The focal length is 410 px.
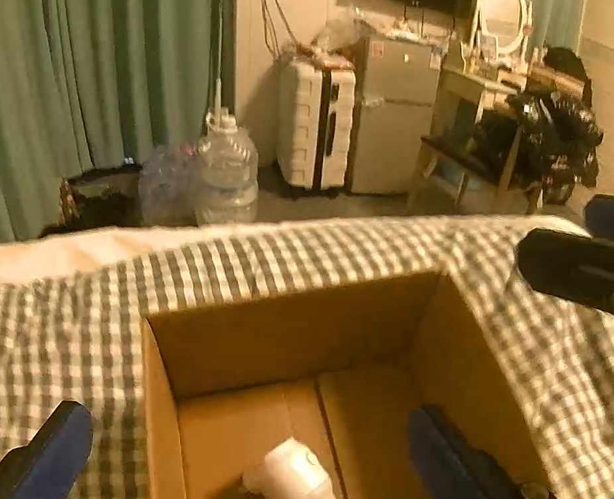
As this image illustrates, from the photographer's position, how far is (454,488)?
0.083 meters

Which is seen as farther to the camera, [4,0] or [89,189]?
[89,189]

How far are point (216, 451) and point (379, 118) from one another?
184.5 cm

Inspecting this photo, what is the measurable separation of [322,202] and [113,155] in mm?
1205

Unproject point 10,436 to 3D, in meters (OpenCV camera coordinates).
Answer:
(-0.236, 0.148, 0.240)

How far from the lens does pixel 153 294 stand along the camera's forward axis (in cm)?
37.9

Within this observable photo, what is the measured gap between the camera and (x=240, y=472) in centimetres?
27.8

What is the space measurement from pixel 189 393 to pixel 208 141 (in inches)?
54.52

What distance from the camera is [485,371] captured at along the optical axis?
0.258 metres

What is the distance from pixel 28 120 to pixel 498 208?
6.333 ft

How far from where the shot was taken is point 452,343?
29.8 centimetres

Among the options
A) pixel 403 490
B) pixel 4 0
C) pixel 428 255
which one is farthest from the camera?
pixel 4 0

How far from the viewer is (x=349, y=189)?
6.869 ft

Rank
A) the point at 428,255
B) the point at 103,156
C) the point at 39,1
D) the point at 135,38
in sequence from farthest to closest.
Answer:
1. the point at 103,156
2. the point at 135,38
3. the point at 39,1
4. the point at 428,255

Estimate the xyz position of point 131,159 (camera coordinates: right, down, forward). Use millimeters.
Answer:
(-982, -533, 2148)

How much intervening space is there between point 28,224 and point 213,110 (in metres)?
1.164

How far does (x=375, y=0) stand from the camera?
1.910 metres

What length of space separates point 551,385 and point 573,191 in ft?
8.943

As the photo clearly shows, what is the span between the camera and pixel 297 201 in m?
1.999

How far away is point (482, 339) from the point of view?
10.33 inches

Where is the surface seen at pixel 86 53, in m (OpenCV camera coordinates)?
(-1.095, -1.064, 1.736)

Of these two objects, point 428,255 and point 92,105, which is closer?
point 428,255

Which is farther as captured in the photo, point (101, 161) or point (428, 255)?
point (101, 161)
